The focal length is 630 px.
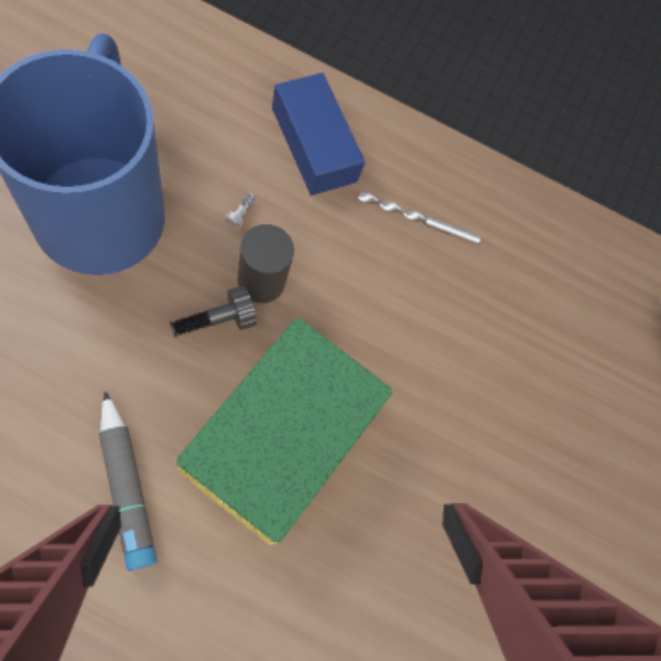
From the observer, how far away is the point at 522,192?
0.440 metres

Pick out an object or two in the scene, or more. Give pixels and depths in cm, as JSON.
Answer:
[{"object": "marker", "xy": [126, 488], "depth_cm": 31.1}, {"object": "bolt", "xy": [221, 315], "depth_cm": 35.3}, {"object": "sponge", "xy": [282, 430], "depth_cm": 31.6}, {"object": "cylinder", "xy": [265, 262], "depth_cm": 34.1}, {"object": "mug", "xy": [77, 143], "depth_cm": 37.0}]

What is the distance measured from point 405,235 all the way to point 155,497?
0.728 feet

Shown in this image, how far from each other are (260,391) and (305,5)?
1.397 m

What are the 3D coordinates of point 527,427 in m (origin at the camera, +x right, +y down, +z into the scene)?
(0.117, 0.059, 0.381)

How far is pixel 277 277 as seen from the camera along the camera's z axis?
1.143 ft

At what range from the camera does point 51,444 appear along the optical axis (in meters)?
0.326

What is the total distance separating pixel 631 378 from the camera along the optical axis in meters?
0.406

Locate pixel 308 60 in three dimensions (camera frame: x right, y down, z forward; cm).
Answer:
(-1.6, -18.2, 44.6)

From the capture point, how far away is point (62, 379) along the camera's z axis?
0.339 m

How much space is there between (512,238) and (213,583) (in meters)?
0.283

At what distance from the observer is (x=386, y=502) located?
1.146ft

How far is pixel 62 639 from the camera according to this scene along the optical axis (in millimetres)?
102

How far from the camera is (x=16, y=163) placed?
13.15 inches
